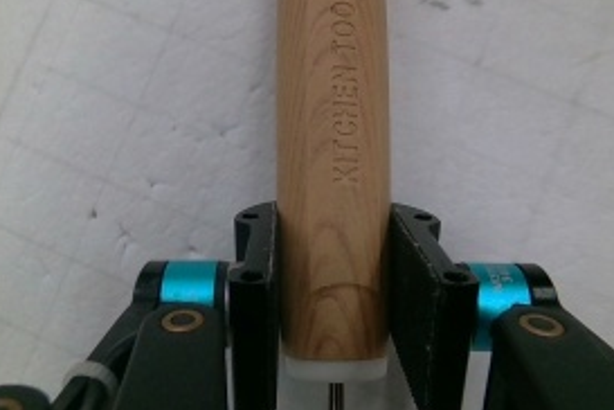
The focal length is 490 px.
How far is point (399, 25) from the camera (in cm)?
11.6
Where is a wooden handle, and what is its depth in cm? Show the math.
Position in the image: (333, 37)
Opposite edges: (280, 156), (387, 156)
Span in pixels = 387 − 280 = 107 px
True span ≈ 1.9 cm
Distance from the camera = focal length × true span / span in pixels = 490 × 1.9 / 107 = 8.7 cm
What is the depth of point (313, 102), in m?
0.084
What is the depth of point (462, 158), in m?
0.114
